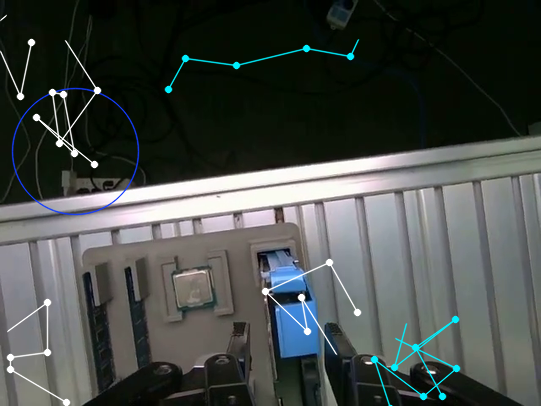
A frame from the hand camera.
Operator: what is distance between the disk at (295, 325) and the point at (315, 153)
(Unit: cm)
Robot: About 104.1 centimetres
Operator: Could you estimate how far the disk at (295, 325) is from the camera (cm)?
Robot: About 16.7 centimetres
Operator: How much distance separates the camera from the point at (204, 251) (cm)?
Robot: About 31.5 centimetres
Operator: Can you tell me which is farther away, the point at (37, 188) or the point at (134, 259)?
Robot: The point at (37, 188)
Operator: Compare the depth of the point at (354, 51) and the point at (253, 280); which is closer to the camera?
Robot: The point at (253, 280)
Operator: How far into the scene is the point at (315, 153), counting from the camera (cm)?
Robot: About 116.9 centimetres
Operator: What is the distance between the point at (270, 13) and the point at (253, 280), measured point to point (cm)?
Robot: About 111.7 centimetres
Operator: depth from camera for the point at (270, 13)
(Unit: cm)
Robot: About 115.2 centimetres
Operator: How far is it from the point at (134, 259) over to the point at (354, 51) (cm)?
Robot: About 113.5 centimetres
